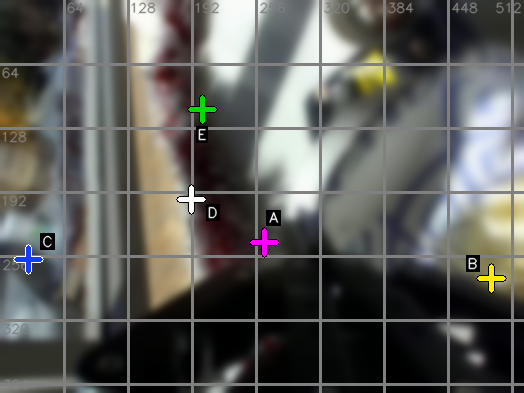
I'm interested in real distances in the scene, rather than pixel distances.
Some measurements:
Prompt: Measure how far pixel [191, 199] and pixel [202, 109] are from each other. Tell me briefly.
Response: The distance is about 186 mm.

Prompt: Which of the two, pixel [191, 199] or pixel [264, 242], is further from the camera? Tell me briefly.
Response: That's pixel [191, 199].

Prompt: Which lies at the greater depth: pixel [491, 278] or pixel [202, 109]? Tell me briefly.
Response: Pixel [202, 109] is farther.

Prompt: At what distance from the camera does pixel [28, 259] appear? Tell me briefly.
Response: Pixel [28, 259] sits about 1204 mm away.

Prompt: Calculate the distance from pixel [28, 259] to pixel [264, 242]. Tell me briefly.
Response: My estimate is 1051 mm.

